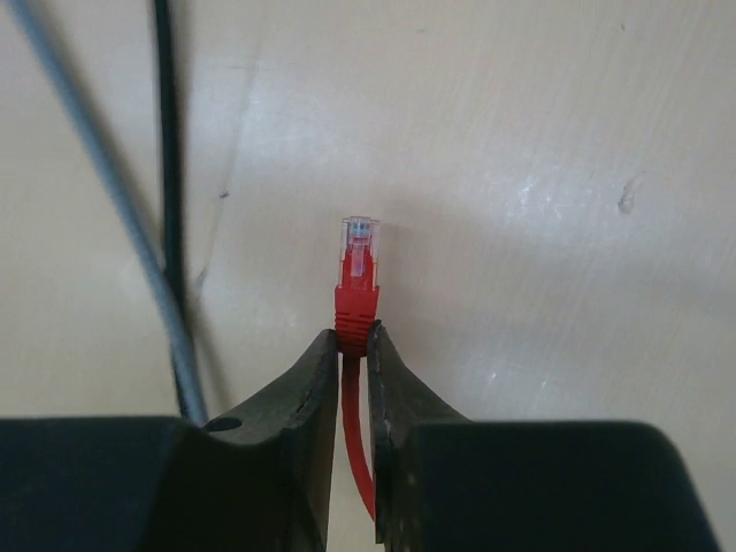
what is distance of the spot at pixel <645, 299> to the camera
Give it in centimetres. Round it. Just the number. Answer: 16
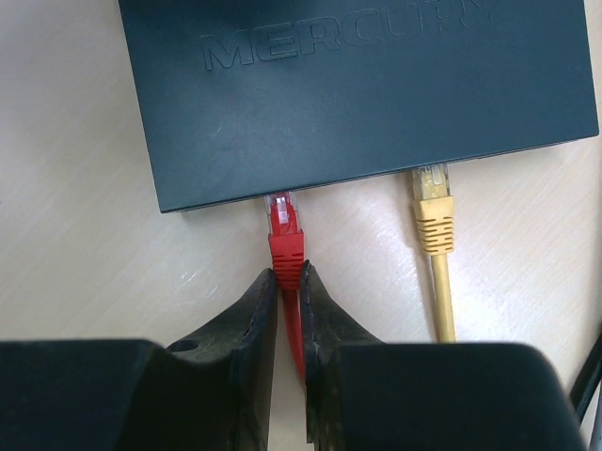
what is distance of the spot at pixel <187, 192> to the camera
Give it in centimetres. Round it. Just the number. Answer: 12
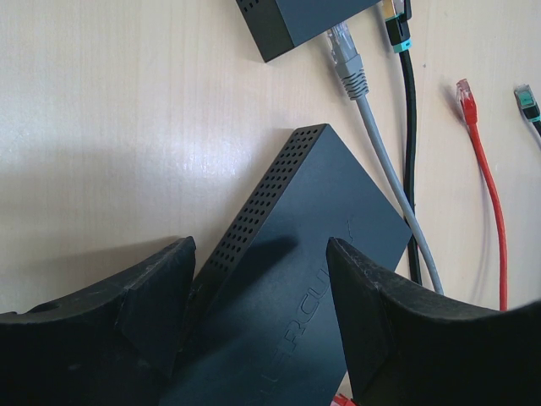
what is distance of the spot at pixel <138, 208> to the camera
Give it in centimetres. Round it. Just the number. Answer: 14
